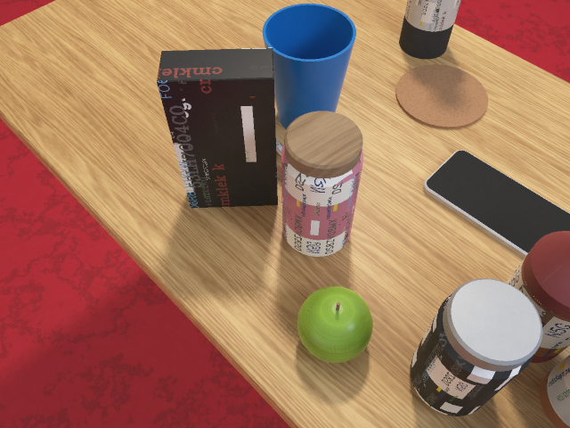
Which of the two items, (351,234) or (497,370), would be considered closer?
(497,370)

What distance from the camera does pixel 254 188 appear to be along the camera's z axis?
19.31 inches

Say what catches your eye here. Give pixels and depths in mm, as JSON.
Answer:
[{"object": "cup", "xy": [310, 42], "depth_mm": 549}, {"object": "phone", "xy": [495, 202], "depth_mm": 505}]

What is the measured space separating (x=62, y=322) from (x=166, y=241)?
2.615ft

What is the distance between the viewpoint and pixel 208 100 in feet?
1.31

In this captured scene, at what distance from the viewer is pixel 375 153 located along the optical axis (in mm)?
553

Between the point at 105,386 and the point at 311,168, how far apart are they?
888mm

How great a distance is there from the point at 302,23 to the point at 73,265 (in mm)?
935

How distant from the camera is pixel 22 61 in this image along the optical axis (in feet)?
2.11

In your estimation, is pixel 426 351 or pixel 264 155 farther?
pixel 264 155

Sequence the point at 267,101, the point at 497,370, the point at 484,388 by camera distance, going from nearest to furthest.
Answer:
the point at 497,370 → the point at 484,388 → the point at 267,101

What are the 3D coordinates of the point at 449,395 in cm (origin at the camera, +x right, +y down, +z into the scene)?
(11.5, 12.7, 36.3)

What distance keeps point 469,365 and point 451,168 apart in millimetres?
257

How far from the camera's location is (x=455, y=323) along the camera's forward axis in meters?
0.32

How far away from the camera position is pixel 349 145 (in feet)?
1.27

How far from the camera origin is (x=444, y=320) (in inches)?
12.95

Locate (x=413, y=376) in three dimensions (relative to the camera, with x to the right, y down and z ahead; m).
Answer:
(0.100, 0.126, 0.402)

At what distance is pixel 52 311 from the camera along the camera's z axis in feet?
3.84
